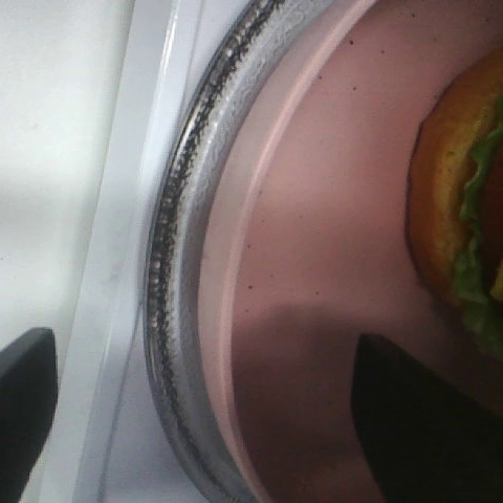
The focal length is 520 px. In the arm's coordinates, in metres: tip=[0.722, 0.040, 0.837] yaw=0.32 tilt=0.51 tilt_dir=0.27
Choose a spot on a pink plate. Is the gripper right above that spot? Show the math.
Pink plate: pixel (327, 263)
Going straight down, the gripper lands at: (200, 355)
Offset right in the image ≈ 0.059 m
Offset up in the image ≈ 0.001 m
Image right, in the arm's axes = (cos(yaw), sin(yaw)) = (cos(0.32), sin(0.32)) = (0.949, 0.315)
Image up, in the arm's axes = (-sin(yaw), cos(yaw)) = (-0.315, 0.949)
Move = offset right · image right + offset up · image up = 0.059 · (0.949, 0.315) + 0.001 · (-0.315, 0.949) = (0.056, 0.020) m
Target = tip + move = (0.722, 0.040) + (0.056, 0.020) = (0.778, 0.060) m
Distance to move = √(0.056² + 0.020²) = 0.059 m
Lined up (within 0.02 m)? 0.059 ≥ 0.02, so no
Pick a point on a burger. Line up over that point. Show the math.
Burger: pixel (479, 210)
Going straight down, the gripper lands at: (200, 355)
Offset right in the image ≈ 0.097 m
Offset up in the image ≈ 0.020 m
Image right, in the arm's axes = (cos(yaw), sin(yaw)) = (cos(0.32), sin(0.32)) = (0.949, 0.315)
Image up, in the arm's axes = (-sin(yaw), cos(yaw)) = (-0.315, 0.949)
Move = offset right · image right + offset up · image up = 0.097 · (0.949, 0.315) + 0.020 · (-0.315, 0.949) = (0.086, 0.050) m
Target = tip + move = (0.722, 0.040) + (0.086, 0.050) = (0.808, 0.090) m
Distance to move = √(0.086² + 0.050²) = 0.099 m
Already lined up (within 0.02 m)? 0.099 ≥ 0.02, so no
